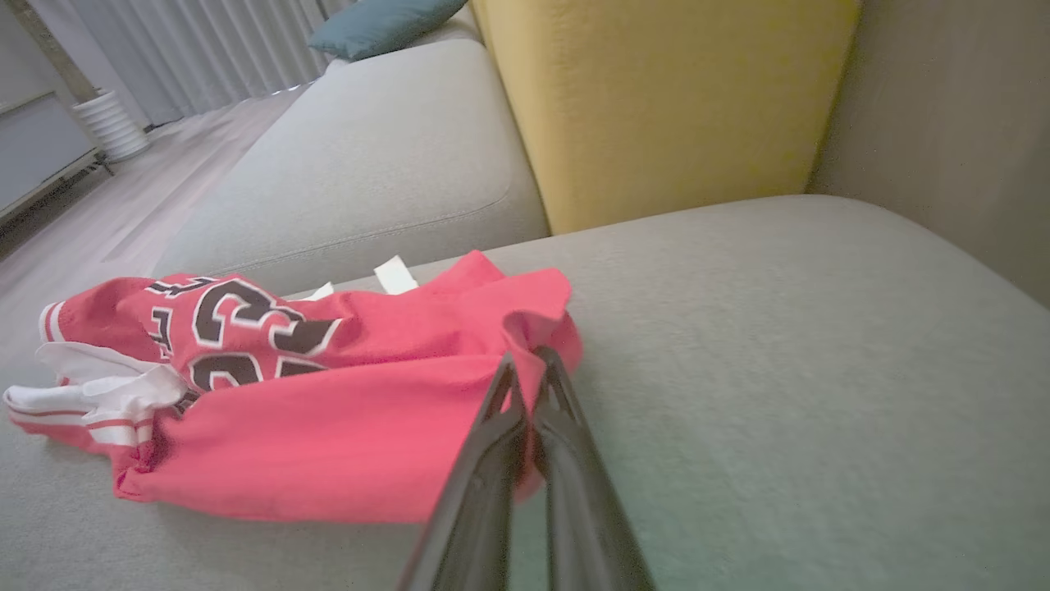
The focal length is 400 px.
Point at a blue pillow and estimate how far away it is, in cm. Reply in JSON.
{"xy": [377, 25], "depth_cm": 125.7}
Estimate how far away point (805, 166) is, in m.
0.448
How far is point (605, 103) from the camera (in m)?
0.376
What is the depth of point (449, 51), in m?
1.104
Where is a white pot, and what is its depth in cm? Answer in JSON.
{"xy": [103, 116], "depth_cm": 232.6}
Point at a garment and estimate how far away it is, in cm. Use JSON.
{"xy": [399, 345], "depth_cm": 19.4}
